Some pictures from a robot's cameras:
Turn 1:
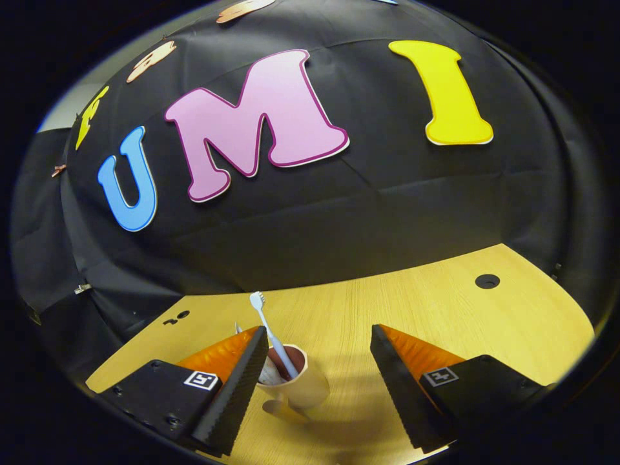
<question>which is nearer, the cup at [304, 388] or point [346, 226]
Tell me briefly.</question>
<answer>Pretty sure it's the cup at [304, 388].</answer>
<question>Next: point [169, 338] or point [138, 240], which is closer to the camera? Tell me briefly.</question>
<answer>That would be point [169, 338].</answer>
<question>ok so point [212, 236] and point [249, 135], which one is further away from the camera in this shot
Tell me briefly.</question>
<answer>Point [212, 236], by depth.</answer>
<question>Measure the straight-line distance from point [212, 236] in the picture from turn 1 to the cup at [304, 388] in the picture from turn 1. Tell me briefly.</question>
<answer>Close to 41.9 cm.</answer>
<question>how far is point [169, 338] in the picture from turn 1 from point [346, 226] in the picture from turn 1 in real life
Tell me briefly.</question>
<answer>approx 59.1 cm</answer>
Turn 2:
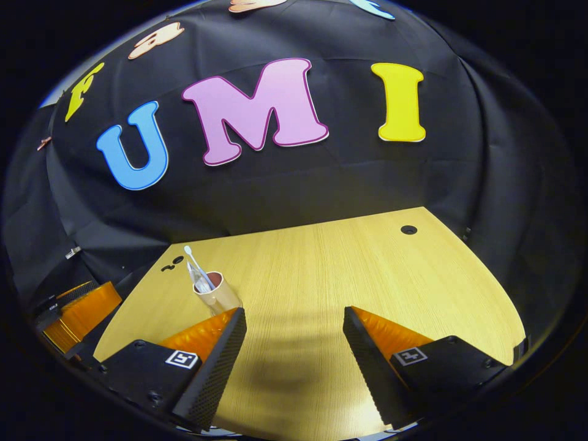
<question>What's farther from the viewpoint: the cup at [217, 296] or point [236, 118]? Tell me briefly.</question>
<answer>Point [236, 118] is the more distant one.</answer>
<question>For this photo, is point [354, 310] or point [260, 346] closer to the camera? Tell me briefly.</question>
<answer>Point [354, 310] is in front.</answer>
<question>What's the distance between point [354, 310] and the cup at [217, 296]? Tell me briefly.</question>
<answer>Around 31.4 cm.</answer>
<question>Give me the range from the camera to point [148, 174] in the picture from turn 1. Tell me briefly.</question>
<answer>I'd say 38.7 cm.</answer>
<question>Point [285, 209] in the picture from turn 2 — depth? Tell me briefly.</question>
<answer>It's roughly 63.7 cm from the lens.</answer>
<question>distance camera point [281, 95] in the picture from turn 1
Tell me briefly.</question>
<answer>30.1 cm from the camera.</answer>
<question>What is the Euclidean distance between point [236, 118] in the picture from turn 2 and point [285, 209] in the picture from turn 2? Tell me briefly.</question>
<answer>The distance is about 35.1 cm.</answer>
